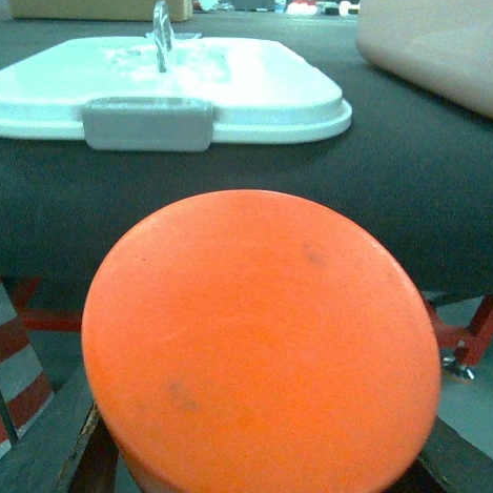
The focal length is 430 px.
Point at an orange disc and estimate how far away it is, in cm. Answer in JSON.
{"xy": [260, 345], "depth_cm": 5.8}
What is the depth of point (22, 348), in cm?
72.2
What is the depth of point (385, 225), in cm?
20.0
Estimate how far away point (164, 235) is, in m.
0.07
